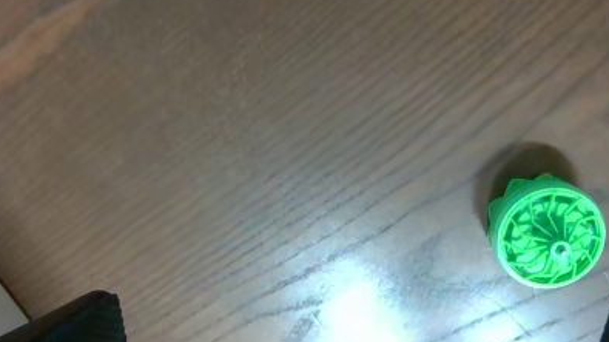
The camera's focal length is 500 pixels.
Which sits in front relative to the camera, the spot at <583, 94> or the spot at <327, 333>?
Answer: spot at <583, 94>
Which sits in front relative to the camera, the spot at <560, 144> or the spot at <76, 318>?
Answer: spot at <76, 318>
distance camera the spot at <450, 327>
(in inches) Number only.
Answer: 10.4
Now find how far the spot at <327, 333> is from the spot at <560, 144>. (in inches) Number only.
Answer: 6.2
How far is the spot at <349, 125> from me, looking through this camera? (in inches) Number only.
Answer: 9.5
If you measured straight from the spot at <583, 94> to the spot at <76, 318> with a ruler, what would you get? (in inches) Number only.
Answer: 8.9
